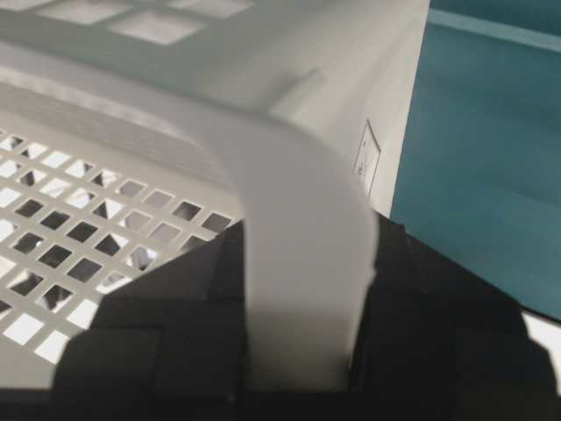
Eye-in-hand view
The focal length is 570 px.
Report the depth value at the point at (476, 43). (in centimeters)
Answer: Its depth is about 53.4 centimeters.
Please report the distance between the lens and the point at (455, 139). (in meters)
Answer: It's about 0.591 meters away.
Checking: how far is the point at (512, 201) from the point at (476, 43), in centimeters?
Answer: Estimated: 16.4 centimeters.
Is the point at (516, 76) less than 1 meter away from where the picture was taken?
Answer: Yes.
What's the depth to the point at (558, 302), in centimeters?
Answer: The depth is 61.2 centimeters.
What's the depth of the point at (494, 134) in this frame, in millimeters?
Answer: Somewhere near 563 millimeters.
